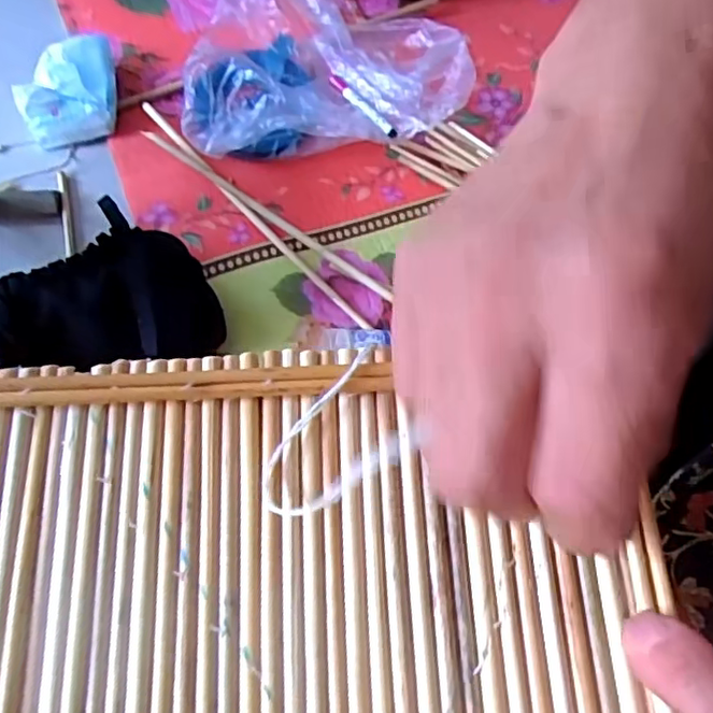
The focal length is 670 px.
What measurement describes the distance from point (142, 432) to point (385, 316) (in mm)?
535

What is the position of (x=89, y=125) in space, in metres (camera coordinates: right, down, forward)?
(-0.313, -0.271, 0.783)

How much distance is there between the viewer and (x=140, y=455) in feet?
0.659

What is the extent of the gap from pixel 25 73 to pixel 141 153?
0.195 metres

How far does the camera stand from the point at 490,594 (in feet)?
0.635

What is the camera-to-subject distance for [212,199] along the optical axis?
0.785 metres

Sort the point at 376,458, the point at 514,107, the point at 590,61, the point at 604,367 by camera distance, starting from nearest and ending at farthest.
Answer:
the point at 604,367, the point at 590,61, the point at 376,458, the point at 514,107

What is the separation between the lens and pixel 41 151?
2.587 ft

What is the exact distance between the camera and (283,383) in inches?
8.15

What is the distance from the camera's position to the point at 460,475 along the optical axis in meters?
0.153

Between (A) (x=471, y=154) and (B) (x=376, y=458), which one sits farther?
(A) (x=471, y=154)

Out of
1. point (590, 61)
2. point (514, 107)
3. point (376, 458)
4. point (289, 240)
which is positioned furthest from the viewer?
point (514, 107)

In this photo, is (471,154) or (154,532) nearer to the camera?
(154,532)

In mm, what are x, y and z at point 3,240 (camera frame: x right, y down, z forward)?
(-404, -133, 764)

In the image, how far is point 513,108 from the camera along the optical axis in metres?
0.875

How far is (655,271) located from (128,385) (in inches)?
5.88

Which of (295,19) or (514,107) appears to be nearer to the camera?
(295,19)

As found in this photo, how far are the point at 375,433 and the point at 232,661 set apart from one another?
77mm

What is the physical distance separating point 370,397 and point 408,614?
0.214 feet

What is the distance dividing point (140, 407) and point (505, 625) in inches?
4.96

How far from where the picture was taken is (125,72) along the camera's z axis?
84.2cm

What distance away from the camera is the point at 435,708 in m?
0.182

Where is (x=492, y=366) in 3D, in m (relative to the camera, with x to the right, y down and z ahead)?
(0.030, 0.002, 0.146)
